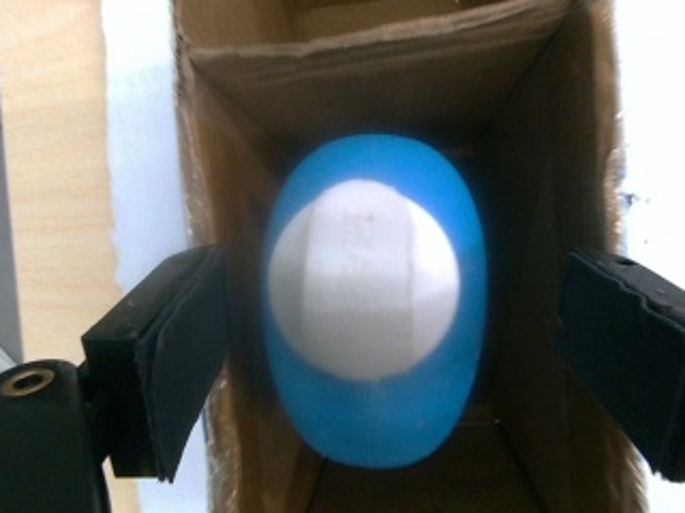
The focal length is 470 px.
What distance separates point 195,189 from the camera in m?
0.114

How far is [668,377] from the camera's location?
66mm

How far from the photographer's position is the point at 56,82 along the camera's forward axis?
12.39 inches

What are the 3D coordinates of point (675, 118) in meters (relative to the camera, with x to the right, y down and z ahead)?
(0.185, -0.077, 0.253)

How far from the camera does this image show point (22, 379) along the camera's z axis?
0.214ft

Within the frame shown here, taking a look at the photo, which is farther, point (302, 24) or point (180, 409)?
point (302, 24)

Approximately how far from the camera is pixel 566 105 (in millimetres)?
117

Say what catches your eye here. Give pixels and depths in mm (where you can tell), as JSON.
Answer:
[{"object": "open cardboard box", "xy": [557, 137], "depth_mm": 124}, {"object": "blurred blue bottle", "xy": [373, 321]}]

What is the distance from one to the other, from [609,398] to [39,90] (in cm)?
37.2

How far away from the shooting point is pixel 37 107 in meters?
0.317

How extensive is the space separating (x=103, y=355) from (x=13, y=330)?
1215 millimetres

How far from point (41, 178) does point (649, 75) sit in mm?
383

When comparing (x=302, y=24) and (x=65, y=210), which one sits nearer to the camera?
(x=302, y=24)

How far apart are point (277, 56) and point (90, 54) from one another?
0.879 feet

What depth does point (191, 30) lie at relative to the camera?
11.4cm

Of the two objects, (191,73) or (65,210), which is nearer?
(191,73)

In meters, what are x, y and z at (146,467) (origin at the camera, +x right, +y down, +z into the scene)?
(-0.029, 0.032, 0.070)

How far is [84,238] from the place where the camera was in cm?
31.0
